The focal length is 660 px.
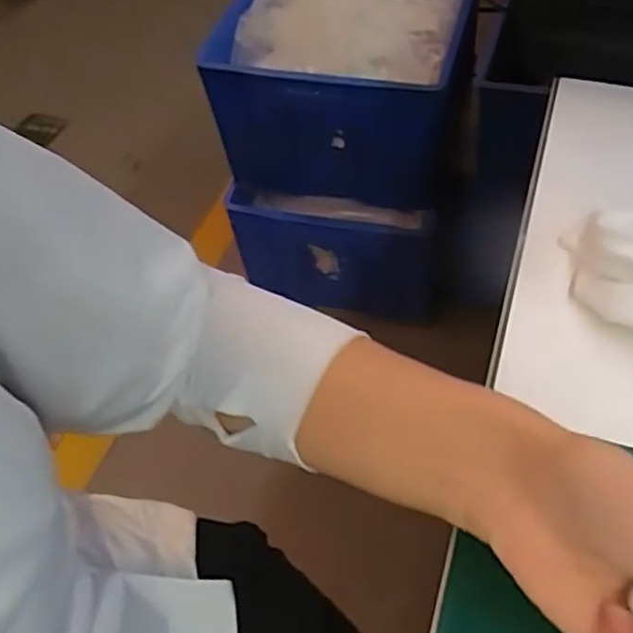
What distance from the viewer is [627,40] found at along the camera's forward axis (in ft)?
1.40

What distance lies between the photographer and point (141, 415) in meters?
0.33

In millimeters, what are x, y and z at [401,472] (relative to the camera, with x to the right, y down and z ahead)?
(36, 63, 281)

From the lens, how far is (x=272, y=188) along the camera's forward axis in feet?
3.96

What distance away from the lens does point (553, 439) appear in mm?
247

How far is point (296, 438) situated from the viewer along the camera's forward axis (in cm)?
30.6

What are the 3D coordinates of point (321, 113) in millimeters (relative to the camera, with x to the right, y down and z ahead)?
(9, -324, 1023)

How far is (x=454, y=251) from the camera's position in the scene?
3.695ft

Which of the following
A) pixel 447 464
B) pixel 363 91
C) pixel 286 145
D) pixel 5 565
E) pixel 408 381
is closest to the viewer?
pixel 5 565

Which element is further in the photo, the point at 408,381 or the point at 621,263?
the point at 621,263

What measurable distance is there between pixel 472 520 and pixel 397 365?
0.240 ft

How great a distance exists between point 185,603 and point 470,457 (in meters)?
0.22

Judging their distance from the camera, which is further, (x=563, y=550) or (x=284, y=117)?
(x=284, y=117)

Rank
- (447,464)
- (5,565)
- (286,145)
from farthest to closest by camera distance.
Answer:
1. (286,145)
2. (447,464)
3. (5,565)

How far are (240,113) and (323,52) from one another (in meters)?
0.19

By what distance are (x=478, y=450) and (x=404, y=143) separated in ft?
2.78

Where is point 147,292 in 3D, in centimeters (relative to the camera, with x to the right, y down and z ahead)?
(-7.3, -1.2, 29.5)

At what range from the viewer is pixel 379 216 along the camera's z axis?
3.824 ft

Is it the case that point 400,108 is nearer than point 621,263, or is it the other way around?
point 621,263

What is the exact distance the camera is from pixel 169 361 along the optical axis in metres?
0.32

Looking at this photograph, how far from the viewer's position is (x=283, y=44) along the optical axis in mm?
1140

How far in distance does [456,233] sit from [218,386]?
844 millimetres

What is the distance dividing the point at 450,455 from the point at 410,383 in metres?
0.04
